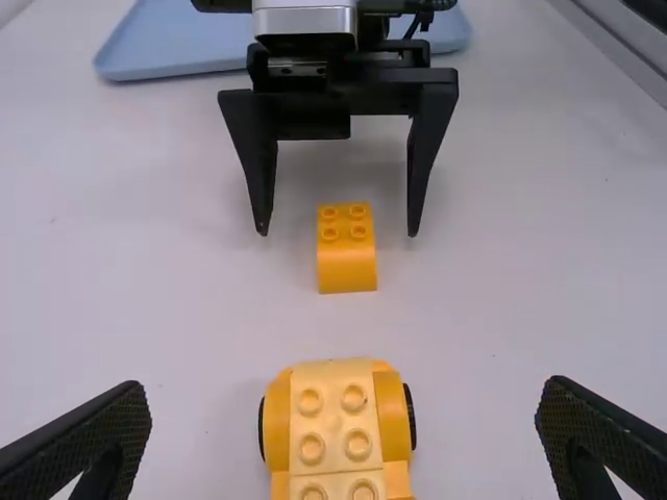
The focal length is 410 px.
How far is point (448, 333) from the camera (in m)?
0.20
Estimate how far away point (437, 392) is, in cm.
18.6
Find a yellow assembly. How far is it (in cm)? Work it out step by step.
Position in the image: (337, 417)
Edge pixels: (260, 429), (415, 429)
Apparent size = 415 - 260 = 155 px
Real size ≈ 5.8 cm
Depth = focal length · real size / apparent size = 410 · 5.8 / 155 = 15.3 cm
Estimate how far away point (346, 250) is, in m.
0.21
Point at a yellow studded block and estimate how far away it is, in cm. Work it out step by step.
Position in the image: (346, 239)
Edge pixels: (343, 203), (348, 291)
Apparent size = √((348 - 343)² + (291 - 203)²) = 88 px
Real size ≈ 5.1 cm
Depth = focal length · real size / apparent size = 410 · 5.1 / 88 = 23.8 cm
